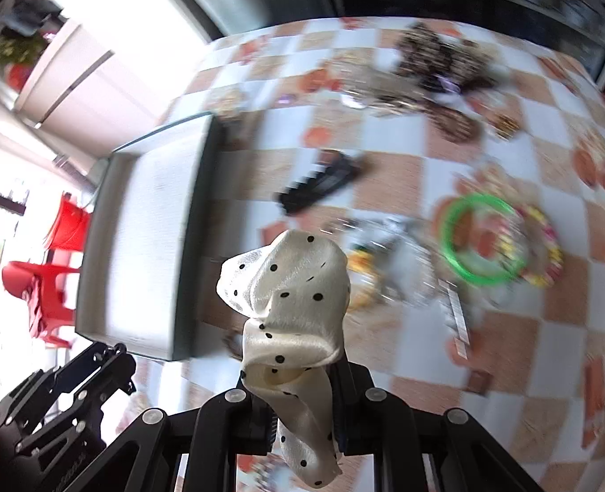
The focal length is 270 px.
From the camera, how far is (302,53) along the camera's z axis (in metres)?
0.334

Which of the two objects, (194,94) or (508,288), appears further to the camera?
(194,94)

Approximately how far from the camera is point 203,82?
1.258ft

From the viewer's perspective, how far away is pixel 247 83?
0.344 meters

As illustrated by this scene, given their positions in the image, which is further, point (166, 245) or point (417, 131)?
point (166, 245)

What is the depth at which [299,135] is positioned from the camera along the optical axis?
281mm

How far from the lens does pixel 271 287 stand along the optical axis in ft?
0.286

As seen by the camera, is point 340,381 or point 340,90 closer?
point 340,381

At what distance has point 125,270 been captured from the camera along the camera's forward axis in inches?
11.79

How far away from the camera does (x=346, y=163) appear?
0.793ft

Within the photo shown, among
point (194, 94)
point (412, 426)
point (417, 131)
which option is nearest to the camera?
point (412, 426)

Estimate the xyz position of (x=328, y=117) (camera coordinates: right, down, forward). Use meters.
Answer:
(0.028, -0.142, 0.277)

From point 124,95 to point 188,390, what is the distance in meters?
1.085

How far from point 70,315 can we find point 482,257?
5.321 ft

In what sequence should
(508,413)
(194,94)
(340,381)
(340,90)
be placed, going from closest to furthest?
1. (340,381)
2. (508,413)
3. (340,90)
4. (194,94)

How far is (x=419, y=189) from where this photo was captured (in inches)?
8.82

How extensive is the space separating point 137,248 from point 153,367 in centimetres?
14.9

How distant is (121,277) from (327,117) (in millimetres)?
319

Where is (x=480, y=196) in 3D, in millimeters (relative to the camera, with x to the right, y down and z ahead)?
(156, -48, 202)

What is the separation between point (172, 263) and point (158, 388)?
5.68 inches

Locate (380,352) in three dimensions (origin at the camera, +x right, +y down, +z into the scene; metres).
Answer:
(0.061, 0.082, 0.195)

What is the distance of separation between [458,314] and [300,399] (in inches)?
6.47

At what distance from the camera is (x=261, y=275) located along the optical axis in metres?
0.089
